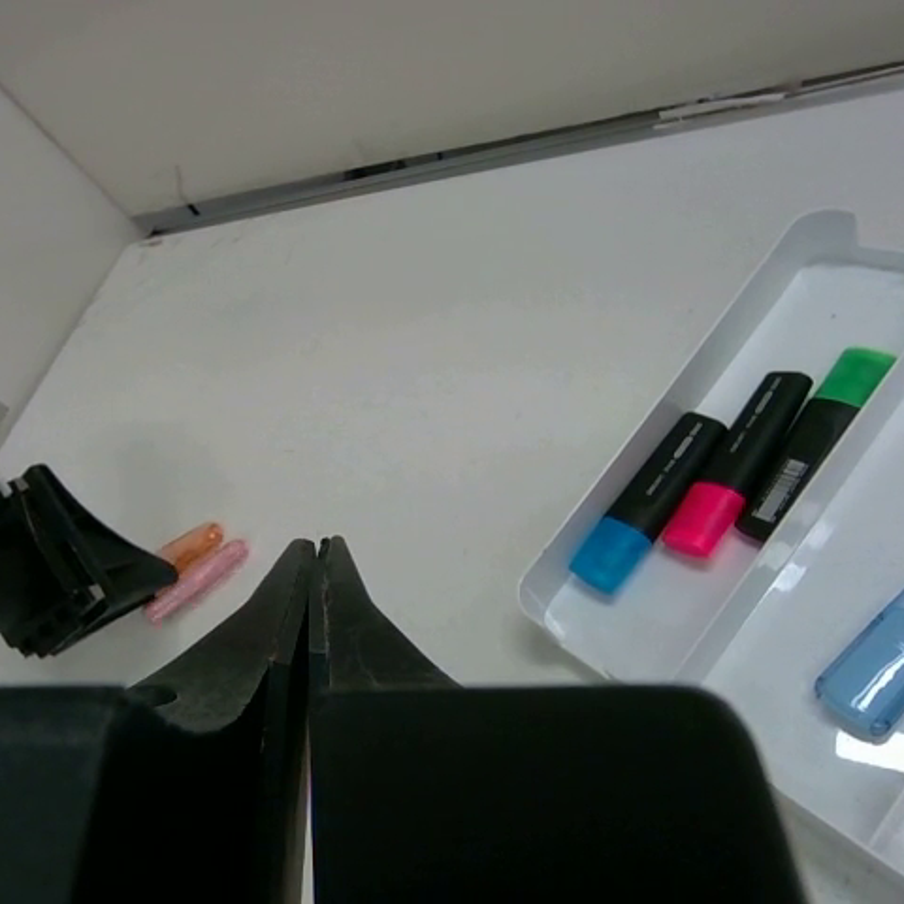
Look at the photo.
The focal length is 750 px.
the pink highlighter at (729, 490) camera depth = 34cm
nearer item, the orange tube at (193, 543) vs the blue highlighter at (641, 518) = The blue highlighter
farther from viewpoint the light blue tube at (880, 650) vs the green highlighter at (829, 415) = The green highlighter
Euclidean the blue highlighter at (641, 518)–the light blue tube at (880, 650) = 11cm
